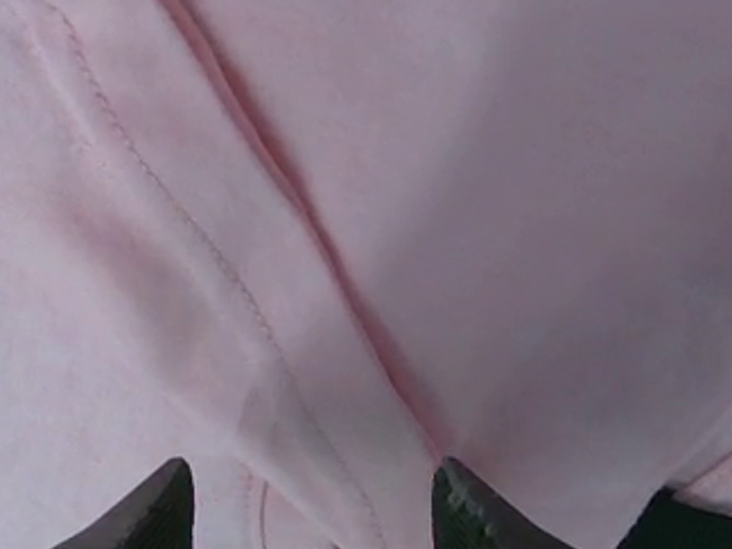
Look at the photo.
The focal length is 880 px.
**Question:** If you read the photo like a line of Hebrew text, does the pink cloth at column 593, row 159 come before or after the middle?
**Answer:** before

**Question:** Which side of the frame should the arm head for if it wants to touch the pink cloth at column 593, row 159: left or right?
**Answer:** right

